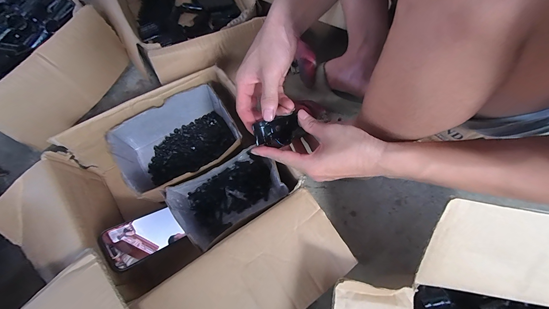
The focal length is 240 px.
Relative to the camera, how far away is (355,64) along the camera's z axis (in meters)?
0.483

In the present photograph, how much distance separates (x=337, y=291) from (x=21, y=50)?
722mm

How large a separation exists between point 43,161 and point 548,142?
2.197ft

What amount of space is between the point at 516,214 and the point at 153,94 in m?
0.573

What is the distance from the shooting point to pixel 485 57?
16.6cm

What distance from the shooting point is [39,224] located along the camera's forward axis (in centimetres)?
36.9

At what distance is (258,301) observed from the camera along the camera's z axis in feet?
1.051

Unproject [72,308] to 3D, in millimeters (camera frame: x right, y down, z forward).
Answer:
(-246, 187, 289)

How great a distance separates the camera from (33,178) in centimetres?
37.3

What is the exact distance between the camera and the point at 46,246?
362 mm

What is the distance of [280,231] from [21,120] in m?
0.544

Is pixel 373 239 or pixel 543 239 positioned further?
pixel 373 239

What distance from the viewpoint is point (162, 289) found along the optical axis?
12.39 inches

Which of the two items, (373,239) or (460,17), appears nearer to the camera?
(460,17)

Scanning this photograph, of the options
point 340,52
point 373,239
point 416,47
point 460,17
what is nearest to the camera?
point 460,17

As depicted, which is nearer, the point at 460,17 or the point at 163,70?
the point at 460,17

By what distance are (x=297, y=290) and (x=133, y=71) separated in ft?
2.058

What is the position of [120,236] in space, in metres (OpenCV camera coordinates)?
(-0.245, 0.129, 0.376)

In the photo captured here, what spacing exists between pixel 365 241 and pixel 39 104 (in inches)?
28.19

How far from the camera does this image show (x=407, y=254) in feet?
1.544

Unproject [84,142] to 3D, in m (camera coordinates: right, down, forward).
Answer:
(-0.343, -0.021, 0.428)

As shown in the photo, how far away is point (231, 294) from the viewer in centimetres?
31.9

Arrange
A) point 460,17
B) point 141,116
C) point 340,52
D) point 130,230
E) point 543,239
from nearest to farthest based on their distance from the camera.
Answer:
point 460,17, point 543,239, point 130,230, point 141,116, point 340,52
